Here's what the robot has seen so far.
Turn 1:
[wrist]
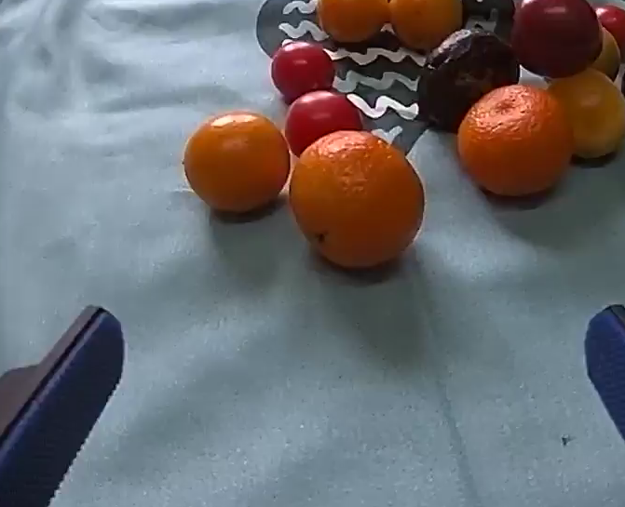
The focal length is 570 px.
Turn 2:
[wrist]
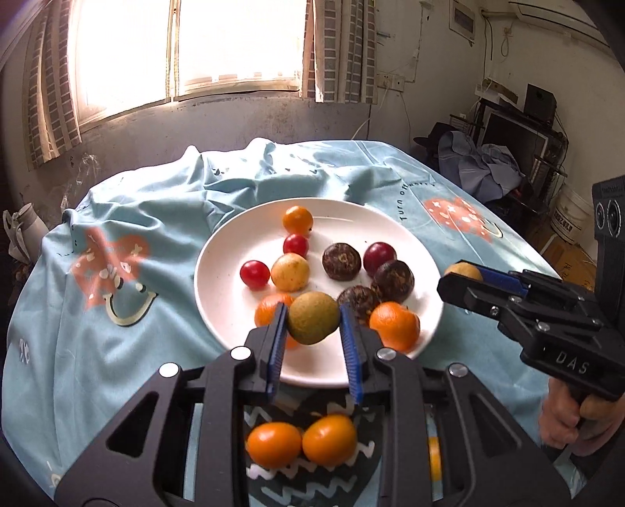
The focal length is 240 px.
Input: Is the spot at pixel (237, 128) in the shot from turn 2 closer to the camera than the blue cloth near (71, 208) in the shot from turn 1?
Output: No
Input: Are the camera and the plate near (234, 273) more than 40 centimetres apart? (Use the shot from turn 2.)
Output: No
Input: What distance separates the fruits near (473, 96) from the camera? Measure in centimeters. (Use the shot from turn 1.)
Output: 22.0
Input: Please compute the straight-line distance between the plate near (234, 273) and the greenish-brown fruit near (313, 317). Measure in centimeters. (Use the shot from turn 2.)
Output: 16.5
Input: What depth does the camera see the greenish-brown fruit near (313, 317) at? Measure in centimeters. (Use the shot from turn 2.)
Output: 10.8
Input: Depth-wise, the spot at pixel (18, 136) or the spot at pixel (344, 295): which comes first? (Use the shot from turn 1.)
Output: spot at pixel (344, 295)
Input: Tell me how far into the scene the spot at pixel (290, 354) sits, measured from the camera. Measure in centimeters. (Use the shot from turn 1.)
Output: 17.8
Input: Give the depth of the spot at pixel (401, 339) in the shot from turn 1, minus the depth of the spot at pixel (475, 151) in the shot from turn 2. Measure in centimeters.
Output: -78.9
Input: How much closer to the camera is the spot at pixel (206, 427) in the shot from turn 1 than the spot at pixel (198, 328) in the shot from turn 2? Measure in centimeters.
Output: 2.8
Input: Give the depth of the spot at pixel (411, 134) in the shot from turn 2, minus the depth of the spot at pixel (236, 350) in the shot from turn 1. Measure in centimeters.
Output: 98.6
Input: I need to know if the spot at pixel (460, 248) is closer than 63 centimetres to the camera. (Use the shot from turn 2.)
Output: Yes
